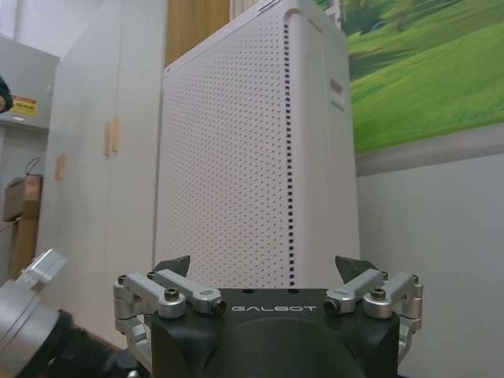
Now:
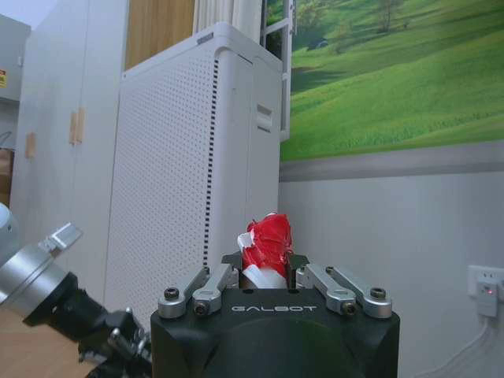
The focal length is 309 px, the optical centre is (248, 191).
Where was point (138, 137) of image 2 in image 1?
[189, 130]
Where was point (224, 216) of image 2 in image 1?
[310, 202]
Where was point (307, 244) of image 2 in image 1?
[384, 247]
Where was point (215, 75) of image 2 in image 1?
[286, 41]
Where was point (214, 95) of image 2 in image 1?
[287, 63]
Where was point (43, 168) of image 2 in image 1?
[74, 187]
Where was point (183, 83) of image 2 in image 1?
[243, 59]
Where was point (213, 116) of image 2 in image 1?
[287, 86]
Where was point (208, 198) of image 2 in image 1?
[289, 181]
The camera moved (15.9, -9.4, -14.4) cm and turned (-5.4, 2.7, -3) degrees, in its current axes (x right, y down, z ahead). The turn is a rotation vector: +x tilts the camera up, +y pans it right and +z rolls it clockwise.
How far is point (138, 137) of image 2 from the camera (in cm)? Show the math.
Same point in image 1: (189, 130)
Lens distortion: small
Corrected for the turn = (189, 130) rotated by (5.4, -2.7, 3) degrees = (176, 95)
Parallax in y = 95 - 137 = -42 px
Pixels from centre = 95 - 191 = -96 px
Depth = (focal length * move down - pixels from centre * move ahead) / parallax = (309 * (-9.4) - (-96) * (-14.4)) / (-42) = (-2904.6 - 1382.4) / (-42) = -4287 / (-42) = 102.1 cm
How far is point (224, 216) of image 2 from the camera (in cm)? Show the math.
Same point in image 1: (310, 202)
Lens distortion: small
Corrected for the turn = (310, 202) rotated by (5.4, -2.7, 3) degrees = (295, 176)
Parallax in x = 295 - 224 = 71 px
Pixels from centre = 295 - 248 = 47 px
Depth = (focal length * move right - pixels from centre * move ahead) / parallax = (309 * 15.9 - 47 * (-14.4)) / 71 = (4913.1 - (-676.8)) / 71 = 5589.9 / 71 = 78.7 cm
